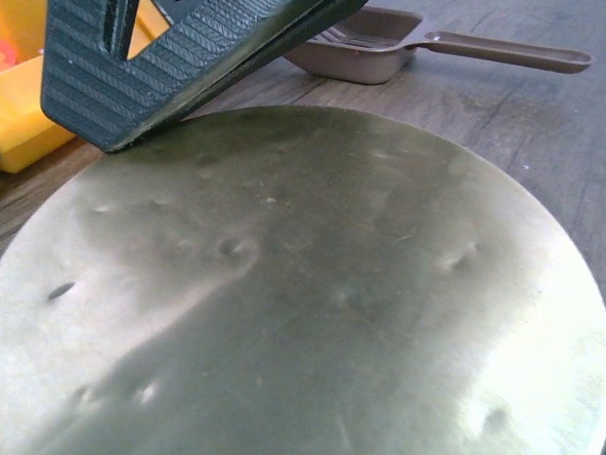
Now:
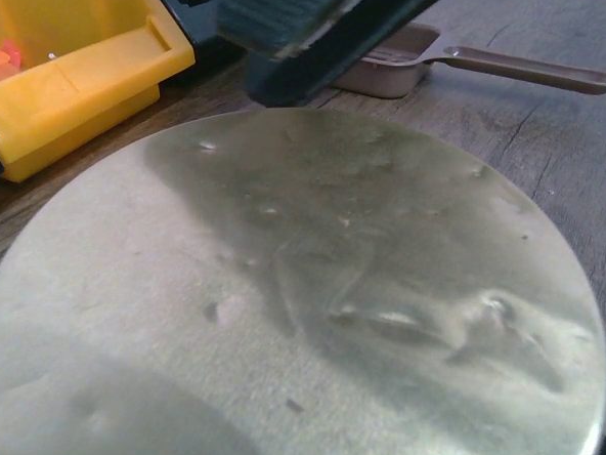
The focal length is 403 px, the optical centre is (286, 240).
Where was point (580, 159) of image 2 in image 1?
[556, 135]
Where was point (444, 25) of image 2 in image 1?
[429, 12]
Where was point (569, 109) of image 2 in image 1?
[548, 89]
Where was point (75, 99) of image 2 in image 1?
hidden
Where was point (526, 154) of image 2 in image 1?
[503, 132]
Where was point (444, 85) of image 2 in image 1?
[427, 70]
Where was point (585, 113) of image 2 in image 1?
[563, 92]
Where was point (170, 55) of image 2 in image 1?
hidden
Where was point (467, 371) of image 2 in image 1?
moved
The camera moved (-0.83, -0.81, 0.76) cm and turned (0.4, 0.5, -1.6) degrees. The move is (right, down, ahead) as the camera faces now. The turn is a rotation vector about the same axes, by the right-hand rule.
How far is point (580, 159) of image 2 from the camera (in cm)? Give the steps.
Same point in image 1: (556, 135)
Lens distortion: small
Without the rotation = (556, 135) rotated by (-0.4, -0.5, 1.6) degrees = (553, 146)
Disparity in x = 553 − 580 = -27 px
Pixels from centre = 553 − 286 = 267 px
Depth = (focal length × move right − pixels from centre × move ahead) / disparity = (403 × (-0.83) − 267 × 0.76) / (-27) = (-334.49 − 202.92) / (-27) = -537.41 / (-27) = 19.9 cm
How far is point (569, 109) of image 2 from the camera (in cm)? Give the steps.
Same point in image 1: (548, 89)
Lens distortion: small
Without the rotation = (548, 89) rotated by (-0.4, -0.5, 1.6) degrees = (546, 100)
Disparity in x = 546 − 569 = -23 px
Pixels from centre = 546 − 286 = 260 px
Depth = (focal length × move right − pixels from centre × move ahead) / disparity = (403 × (-0.83) − 260 × 0.76) / (-23) = (-334.49 − 197.6) / (-23) = -532.09 / (-23) = 23.1 cm
